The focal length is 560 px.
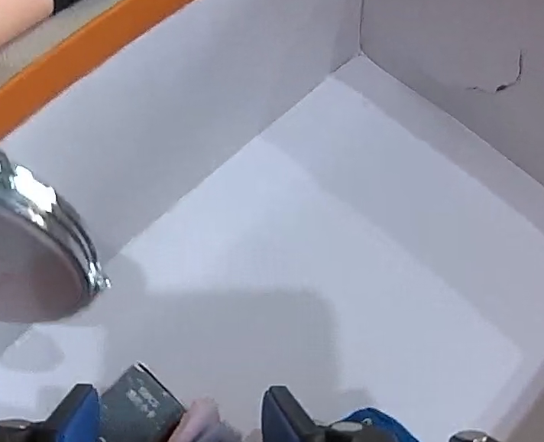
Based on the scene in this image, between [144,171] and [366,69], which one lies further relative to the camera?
[366,69]

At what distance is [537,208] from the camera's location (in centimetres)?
25.7

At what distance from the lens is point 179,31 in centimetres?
20.4

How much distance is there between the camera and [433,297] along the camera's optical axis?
236mm

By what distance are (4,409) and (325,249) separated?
151 mm

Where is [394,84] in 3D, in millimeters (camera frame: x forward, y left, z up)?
(296, -66, 72)

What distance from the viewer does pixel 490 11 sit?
0.721 feet

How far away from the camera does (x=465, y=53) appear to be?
0.812 ft

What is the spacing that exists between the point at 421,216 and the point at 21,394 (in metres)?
0.19

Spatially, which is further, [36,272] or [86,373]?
[86,373]

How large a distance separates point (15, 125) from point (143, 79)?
52 mm

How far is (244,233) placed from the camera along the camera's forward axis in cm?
25.4

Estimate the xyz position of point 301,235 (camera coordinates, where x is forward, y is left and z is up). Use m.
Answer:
(0.253, -0.013, -0.006)

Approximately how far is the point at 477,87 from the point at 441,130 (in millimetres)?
32

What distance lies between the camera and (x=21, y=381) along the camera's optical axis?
0.713 ft

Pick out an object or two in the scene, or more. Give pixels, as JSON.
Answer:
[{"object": "dark card case", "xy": [140, 422]}]

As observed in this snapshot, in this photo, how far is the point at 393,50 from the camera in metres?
0.28

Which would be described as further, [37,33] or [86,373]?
[37,33]
